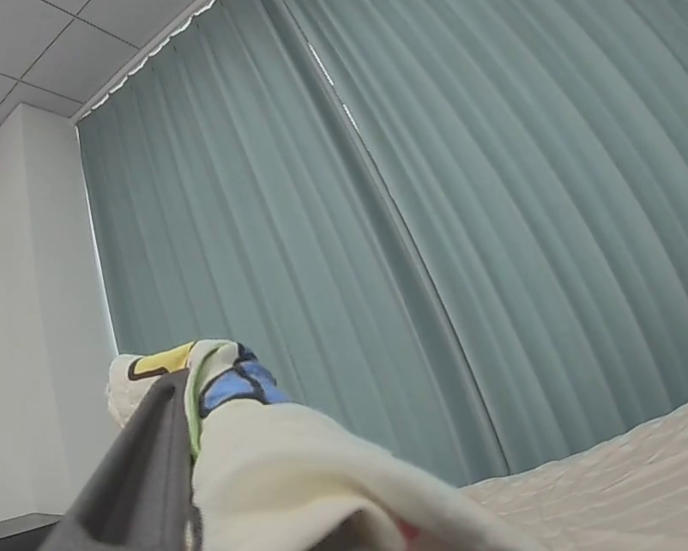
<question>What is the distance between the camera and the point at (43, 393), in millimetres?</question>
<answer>1870mm</answer>
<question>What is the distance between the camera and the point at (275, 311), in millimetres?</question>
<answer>1966mm</answer>
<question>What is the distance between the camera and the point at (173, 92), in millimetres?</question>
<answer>2184mm</answer>
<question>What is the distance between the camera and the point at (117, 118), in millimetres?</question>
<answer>2357mm</answer>
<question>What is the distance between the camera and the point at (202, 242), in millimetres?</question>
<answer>2108mm</answer>
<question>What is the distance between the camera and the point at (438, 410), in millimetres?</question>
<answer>1698mm</answer>
